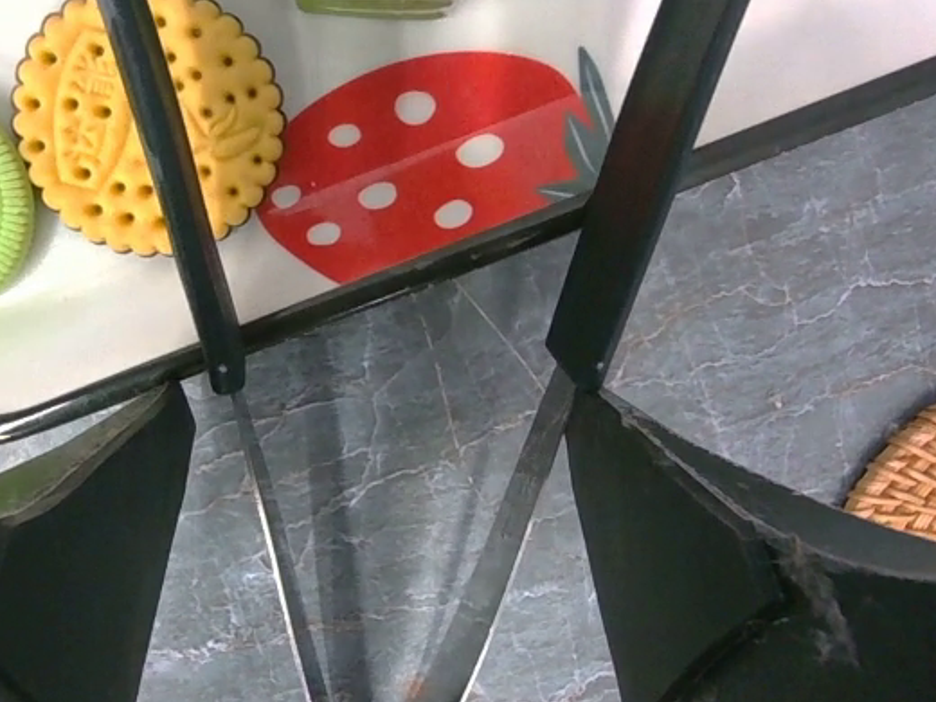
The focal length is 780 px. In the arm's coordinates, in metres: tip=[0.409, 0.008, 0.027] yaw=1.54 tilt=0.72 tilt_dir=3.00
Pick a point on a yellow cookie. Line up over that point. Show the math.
Yellow cookie: at (72, 121)
Spot straight below the gripper: (369, 376)
Gap right in the picture: about -0.055 m
Gap up in the picture: about 0.052 m
Picture right, in the arm's axes = (cos(yaw), sin(yaw)) = (cos(1.54), sin(1.54)) = (0.031, 1.000)
Picture up, in the arm's axes = (-sin(yaw), cos(yaw)) = (-1.000, 0.031)
Move = gap right * picture right + gap up * picture up = -0.055 * (0.031, 1.000) + 0.052 * (-1.000, 0.031) = (-0.054, -0.053) m
Goal = tip + move = (0.409, 0.008) + (-0.054, -0.053) = (0.355, -0.045) m
Distance to move = sqrt((-0.054)^2 + (-0.053)^2) = 0.076 m
Lined up before the move (within 0.02 m)? 0.076 >= 0.02, so no
